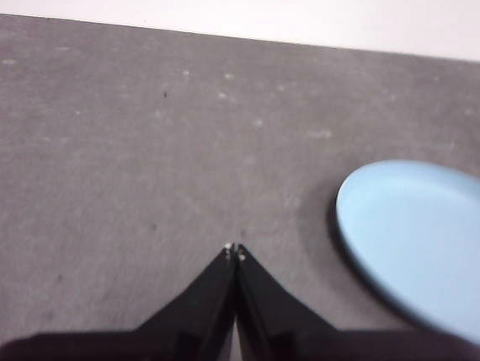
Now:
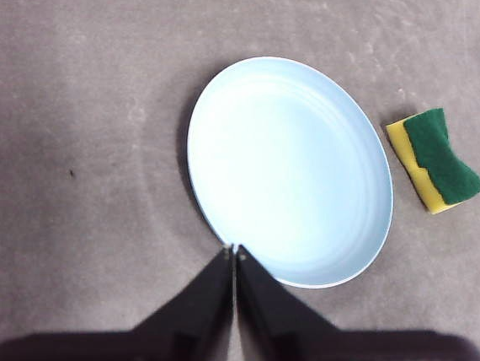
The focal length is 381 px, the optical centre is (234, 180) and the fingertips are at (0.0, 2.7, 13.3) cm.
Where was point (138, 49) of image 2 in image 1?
[292, 167]
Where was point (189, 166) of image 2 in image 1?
[343, 233]
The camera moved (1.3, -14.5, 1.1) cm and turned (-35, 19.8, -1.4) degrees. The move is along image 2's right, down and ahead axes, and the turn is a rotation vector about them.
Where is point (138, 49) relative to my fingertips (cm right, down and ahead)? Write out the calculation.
Same point in image 1: (292, 167)
Lens distortion: small
Corrected for the turn = (292, 167) rotated by (35, -19.8, 1.4) degrees = (156, -111)
Shift in y = -111 - 49 = -160 px
Pixels from centre = -111 - 180 = -291 px
Depth = (focal length * move down - pixels from centre * move ahead) / shift = (381 * (-14.5) - (-291) * 1.1) / (-160) = (-5524.5 - (-320.1)) / (-160) = -5204.4 / (-160) = 32.5 cm
Right of the camera = (x - centre x) * depth / focal length = (138 - 234) * 32.5 / 381 = -8.2 cm
Down from the camera = (y - centre y) * depth / focal length = (49 - 180) * 32.5 / 381 = -11.2 cm
Offset = (right, down, depth) - fingertips = (-8.2, -11.2, 32.5) - (0.0, 2.7, 13.3) = (-8.2, -13.9, 19.2) cm
Would the fingertips close on that exact spot? no
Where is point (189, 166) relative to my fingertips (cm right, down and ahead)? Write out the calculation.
Same point in image 1: (343, 233)
Lens distortion: small
Corrected for the turn = (343, 233) rotated by (35, -19.8, 1.4) degrees = (210, -13)
Shift in y = -13 - 166 = -179 px
Pixels from centre = -13 - 180 = -193 px
Depth = (focal length * move down - pixels from centre * move ahead) / shift = (381 * (-14.5) - (-193) * 1.1) / (-179) = (-5524.5 - (-212.3)) / (-179) = -5312.2 / (-179) = 29.7 cm
Right of the camera = (x - centre x) * depth / focal length = (189 - 234) * 29.7 / 381 = -3.5 cm
Down from the camera = (y - centre y) * depth / focal length = (166 - 180) * 29.7 / 381 = -1.1 cm
Offset = (right, down, depth) - fingertips = (-3.5, -1.1, 29.7) - (0.0, 2.7, 13.3) = (-3.5, -3.8, 16.4) cm
Would the fingertips close on that exact spot? no
